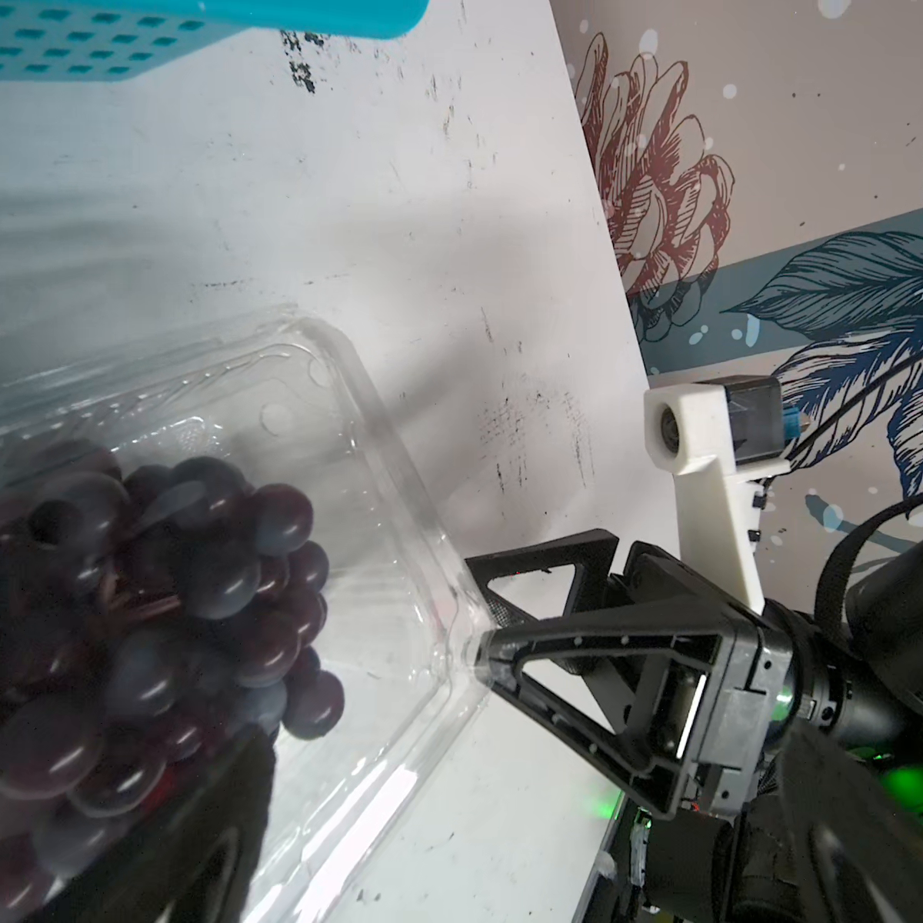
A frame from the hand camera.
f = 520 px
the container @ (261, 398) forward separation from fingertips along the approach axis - 12.7 cm.
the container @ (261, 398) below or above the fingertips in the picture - Above.
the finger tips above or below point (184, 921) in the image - Above.
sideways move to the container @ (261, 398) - Left: 10.2 cm.
